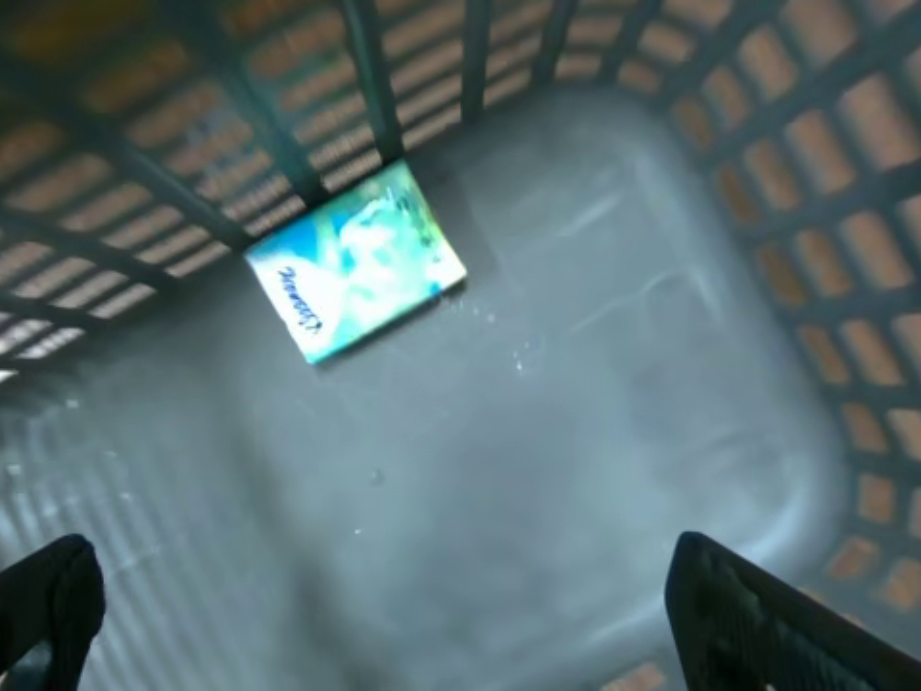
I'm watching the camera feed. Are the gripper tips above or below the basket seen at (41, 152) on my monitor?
Below.
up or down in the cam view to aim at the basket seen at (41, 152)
Up.
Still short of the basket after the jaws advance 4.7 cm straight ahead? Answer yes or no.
Yes.
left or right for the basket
Left.
